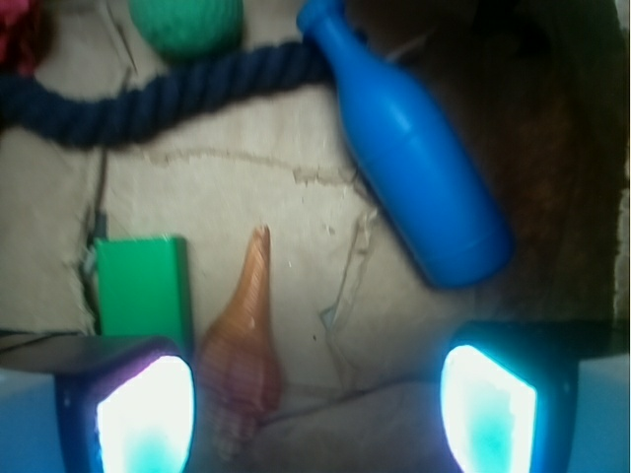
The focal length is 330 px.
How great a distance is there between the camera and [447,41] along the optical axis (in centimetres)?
13.4

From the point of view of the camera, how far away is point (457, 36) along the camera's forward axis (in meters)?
0.134

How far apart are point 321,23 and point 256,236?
81 mm

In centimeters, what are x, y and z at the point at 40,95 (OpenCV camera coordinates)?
(-9.9, -5.6, 11.4)

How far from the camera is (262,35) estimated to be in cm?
13.3

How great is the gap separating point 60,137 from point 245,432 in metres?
0.135

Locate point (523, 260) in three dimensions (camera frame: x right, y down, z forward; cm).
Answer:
(9.5, 0.8, 13.4)

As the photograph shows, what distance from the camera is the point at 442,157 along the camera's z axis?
10.7 cm

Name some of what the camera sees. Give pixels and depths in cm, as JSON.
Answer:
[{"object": "blue bowling pin", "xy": [414, 176], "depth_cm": 10.8}, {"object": "shell", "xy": [243, 334], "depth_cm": 12.1}, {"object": "green block", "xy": [144, 285], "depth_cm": 12.1}]

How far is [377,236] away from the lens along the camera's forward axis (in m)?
0.134

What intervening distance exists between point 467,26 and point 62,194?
18.9 cm

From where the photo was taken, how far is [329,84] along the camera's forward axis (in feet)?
0.445

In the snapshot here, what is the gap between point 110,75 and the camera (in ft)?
0.430

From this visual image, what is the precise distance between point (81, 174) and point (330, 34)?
11.3cm

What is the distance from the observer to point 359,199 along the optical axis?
135 mm
